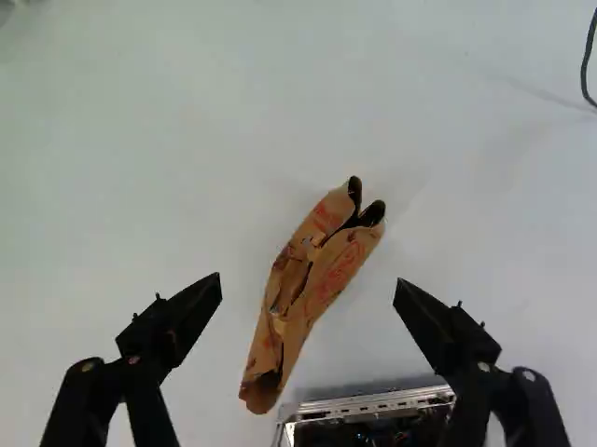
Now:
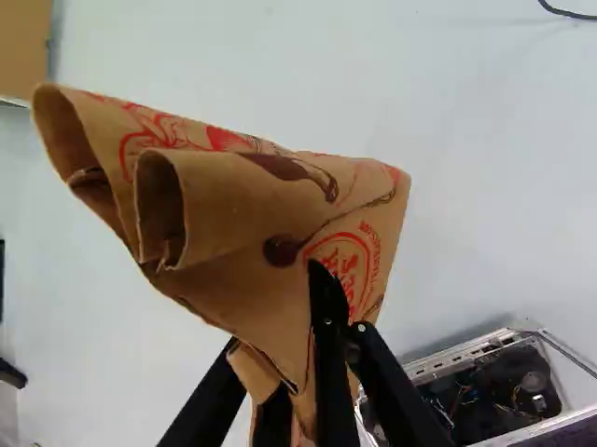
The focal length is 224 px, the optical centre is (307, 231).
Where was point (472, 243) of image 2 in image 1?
[447, 295]
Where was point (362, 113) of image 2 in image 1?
[385, 133]
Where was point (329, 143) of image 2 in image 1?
[343, 153]
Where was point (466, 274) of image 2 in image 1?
hidden
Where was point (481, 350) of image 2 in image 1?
[427, 401]
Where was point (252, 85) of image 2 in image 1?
[281, 62]
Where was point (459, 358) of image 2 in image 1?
[404, 403]
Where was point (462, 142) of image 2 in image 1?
[469, 195]
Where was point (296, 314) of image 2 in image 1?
moved
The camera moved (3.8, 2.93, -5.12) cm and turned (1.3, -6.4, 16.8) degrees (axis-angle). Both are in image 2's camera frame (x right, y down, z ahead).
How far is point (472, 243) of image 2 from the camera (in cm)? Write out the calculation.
In image 1: (447, 295)
Lens distortion: small
Without the rotation = (447, 295) rotated by (-1.3, 6.4, -16.8) degrees = (500, 255)
Shift in x = 500 - 472 = 28 px
Pixels from centre = 500 - 307 = 193 px
Depth = (focal length · move right - pixels from centre · move ahead) / shift = (224 · 3.8 - 193 · (-5.12)) / 28 = (851.2 - (-988.16)) / 28 = 1839.36 / 28 = 65.7 cm
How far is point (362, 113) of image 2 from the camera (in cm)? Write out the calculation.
In image 1: (385, 133)
Lens distortion: small
Without the rotation = (385, 133) rotated by (-1.3, 6.4, -16.8) degrees = (380, 113)
Shift in x = 380 - 362 = 18 px
Pixels from centre = 380 - 307 = 73 px
Depth = (focal length · move right - pixels from centre · move ahead) / shift = (224 · 3.8 - 73 · (-5.12)) / 18 = (851.2 - (-373.76)) / 18 = 1224.96 / 18 = 68.1 cm
